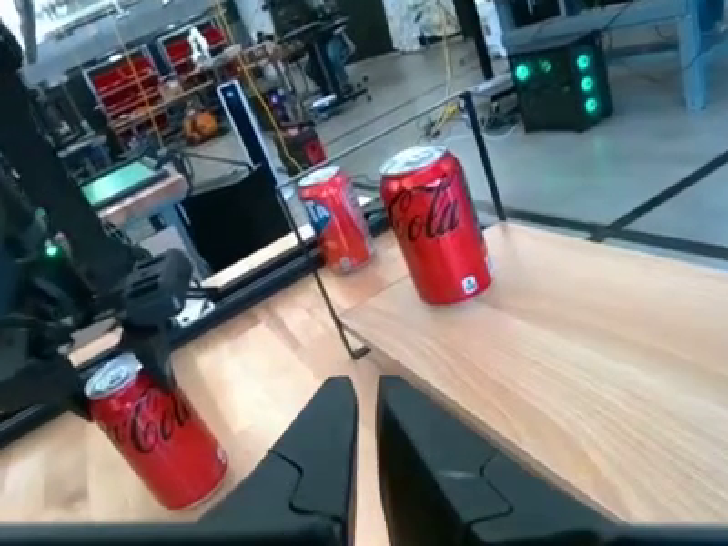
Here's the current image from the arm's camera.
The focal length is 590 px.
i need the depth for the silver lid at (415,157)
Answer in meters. 0.459 meters
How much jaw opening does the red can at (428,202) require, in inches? 2.5 inches
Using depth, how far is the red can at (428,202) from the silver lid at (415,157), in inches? 1.5 inches
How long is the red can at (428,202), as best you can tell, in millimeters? 127 millimeters
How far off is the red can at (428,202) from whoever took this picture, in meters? 0.450 meters
